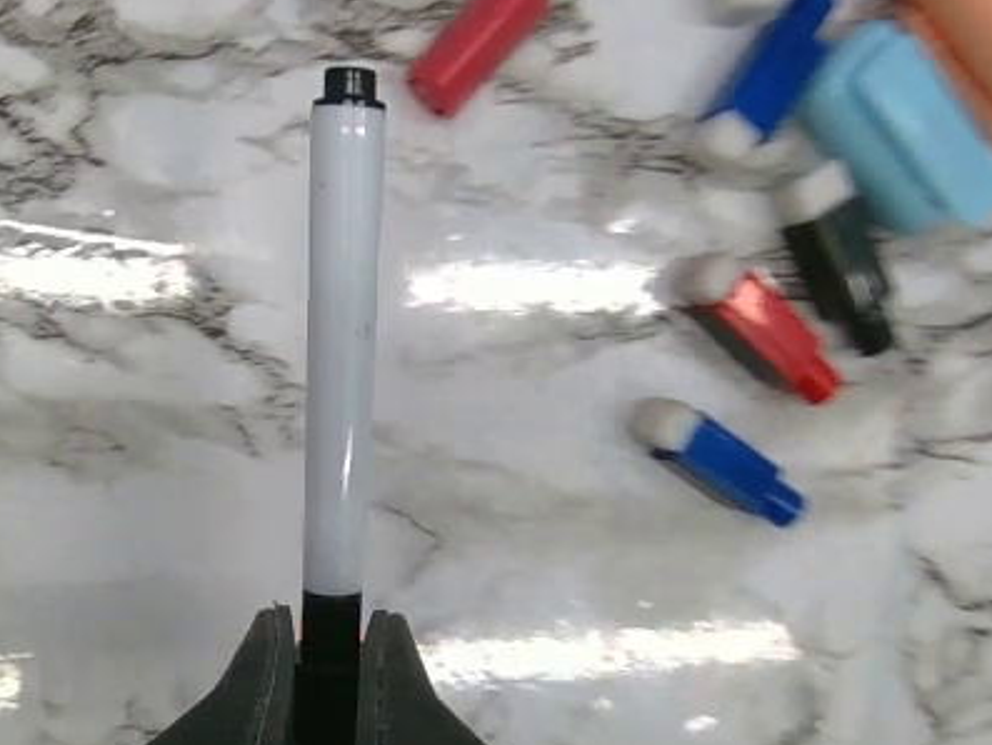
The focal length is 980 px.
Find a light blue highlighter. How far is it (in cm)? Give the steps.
Pixel: (883, 111)
Edge pixels: (833, 52), (975, 226)
Apparent size = sqrt((975 - 833)^2 + (226 - 52)^2) = 225 px
Real size ≈ 4.6 cm
Distance = focal length * real size / apparent size = 980 * 4.6 / 225 = 20.0 cm
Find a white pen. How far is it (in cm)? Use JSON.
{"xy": [351, 113], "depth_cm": 12.6}
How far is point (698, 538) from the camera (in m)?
0.21
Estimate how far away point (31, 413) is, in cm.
18.3
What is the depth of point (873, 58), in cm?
18.8
